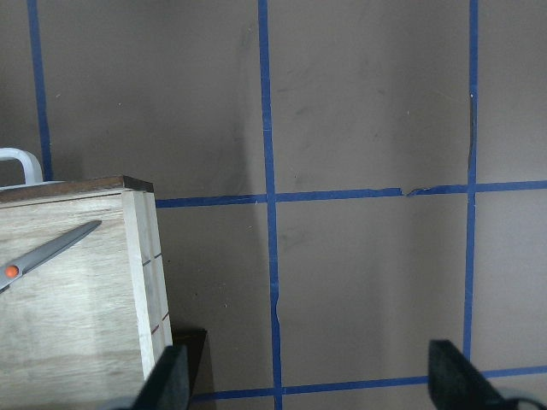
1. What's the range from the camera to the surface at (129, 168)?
Its depth is about 439mm.
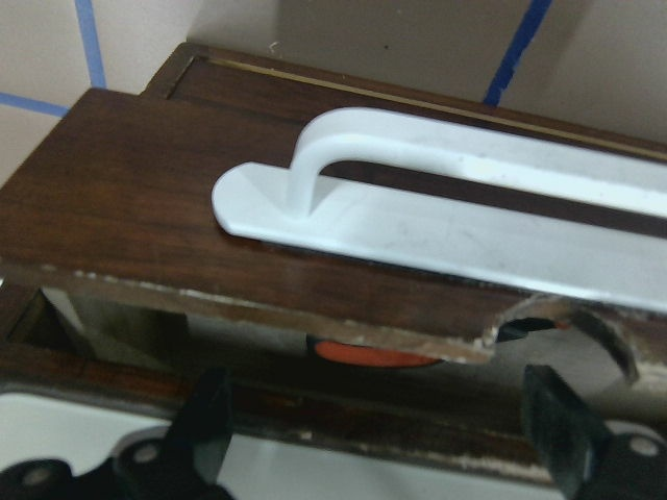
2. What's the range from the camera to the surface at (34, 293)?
Its depth is about 165mm.
